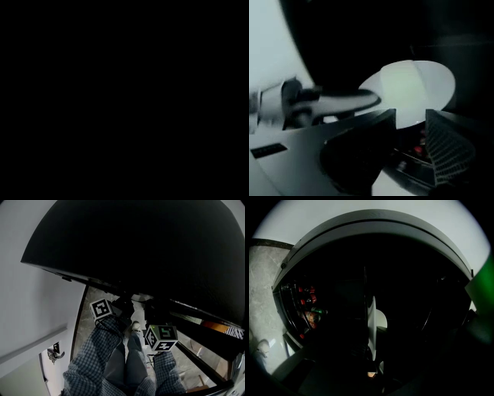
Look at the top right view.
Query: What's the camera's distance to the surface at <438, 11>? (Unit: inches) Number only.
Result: 8.9
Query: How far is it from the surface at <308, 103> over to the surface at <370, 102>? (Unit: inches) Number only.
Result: 2.6
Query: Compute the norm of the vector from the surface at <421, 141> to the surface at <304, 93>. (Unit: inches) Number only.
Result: 17.4
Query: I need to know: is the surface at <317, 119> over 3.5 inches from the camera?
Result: yes
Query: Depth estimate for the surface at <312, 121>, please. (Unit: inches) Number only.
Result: 5.4
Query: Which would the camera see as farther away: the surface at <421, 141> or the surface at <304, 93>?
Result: surface at <421, 141>
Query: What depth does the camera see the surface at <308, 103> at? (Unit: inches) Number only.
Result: 5.5
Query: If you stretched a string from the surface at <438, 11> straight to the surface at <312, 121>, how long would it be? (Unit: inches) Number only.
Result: 12.9
